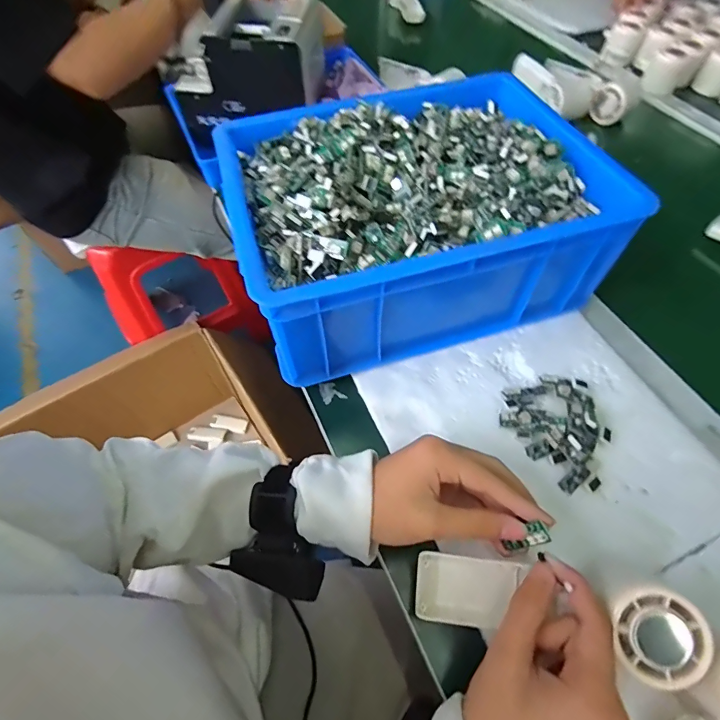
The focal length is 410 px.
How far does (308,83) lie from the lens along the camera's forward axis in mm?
528

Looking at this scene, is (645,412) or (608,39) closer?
(645,412)

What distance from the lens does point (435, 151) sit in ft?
1.304

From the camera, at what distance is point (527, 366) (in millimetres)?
395

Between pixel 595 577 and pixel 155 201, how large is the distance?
90.3cm

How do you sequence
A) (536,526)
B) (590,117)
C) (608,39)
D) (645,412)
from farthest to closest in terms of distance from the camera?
(608,39), (590,117), (645,412), (536,526)

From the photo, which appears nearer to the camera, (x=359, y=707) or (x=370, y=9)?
(x=359, y=707)

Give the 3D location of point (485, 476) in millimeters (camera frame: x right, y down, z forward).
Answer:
(87, 80, 280)

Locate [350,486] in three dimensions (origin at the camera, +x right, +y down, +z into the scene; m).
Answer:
(-0.007, 0.089, 0.287)

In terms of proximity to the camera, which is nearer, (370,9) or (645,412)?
(645,412)

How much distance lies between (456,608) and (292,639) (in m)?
0.214

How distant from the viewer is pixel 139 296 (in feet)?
3.246

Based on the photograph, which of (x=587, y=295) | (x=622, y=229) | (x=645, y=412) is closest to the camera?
(x=622, y=229)

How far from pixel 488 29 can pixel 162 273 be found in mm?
1221

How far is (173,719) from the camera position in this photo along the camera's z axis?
0.240 metres

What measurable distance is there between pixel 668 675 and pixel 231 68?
0.689m

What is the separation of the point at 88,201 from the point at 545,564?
992mm

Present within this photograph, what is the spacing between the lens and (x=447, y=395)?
1.248 feet

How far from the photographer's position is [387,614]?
0.420 metres

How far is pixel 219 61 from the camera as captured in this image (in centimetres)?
49.5

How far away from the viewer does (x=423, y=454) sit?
11.16 inches

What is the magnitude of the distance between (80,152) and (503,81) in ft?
2.376

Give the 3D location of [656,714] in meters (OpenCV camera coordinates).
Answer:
(0.187, 0.224, 0.257)
